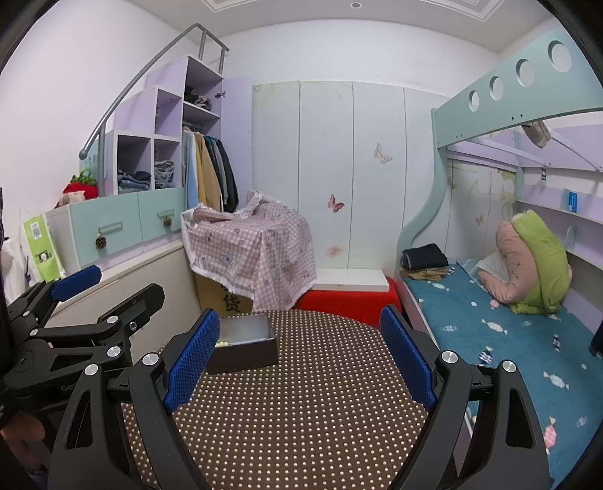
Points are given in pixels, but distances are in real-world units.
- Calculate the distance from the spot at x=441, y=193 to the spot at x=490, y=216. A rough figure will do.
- 0.55 m
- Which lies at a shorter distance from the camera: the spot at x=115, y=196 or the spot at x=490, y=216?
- The spot at x=115, y=196
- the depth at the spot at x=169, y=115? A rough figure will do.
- 1.09 m
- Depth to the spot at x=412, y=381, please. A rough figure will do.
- 0.07 m
